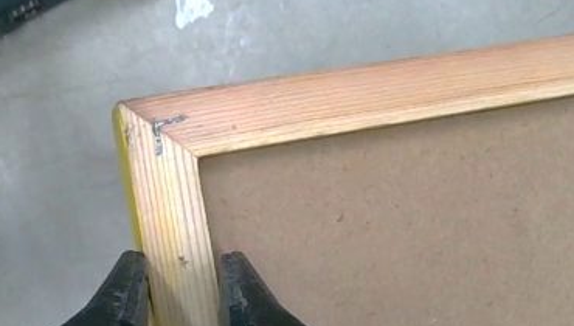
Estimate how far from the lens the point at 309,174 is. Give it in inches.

6.6

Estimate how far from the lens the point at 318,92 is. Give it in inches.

6.3

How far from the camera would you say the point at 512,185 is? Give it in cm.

18.2

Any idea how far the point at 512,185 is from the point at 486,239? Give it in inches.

0.6

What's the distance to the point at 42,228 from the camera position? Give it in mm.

291

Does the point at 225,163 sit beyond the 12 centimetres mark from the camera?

yes

